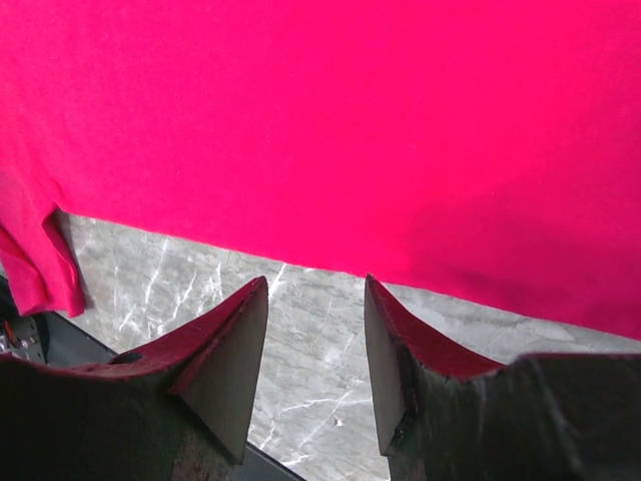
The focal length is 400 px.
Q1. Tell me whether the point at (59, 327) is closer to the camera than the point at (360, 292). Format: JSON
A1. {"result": false}

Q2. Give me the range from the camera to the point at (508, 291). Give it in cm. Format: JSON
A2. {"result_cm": 16.1}

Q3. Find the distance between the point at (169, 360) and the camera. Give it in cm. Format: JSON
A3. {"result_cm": 7.3}

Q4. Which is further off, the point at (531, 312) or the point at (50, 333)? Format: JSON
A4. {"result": "point at (50, 333)"}

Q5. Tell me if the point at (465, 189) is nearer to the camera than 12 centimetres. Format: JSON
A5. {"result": false}

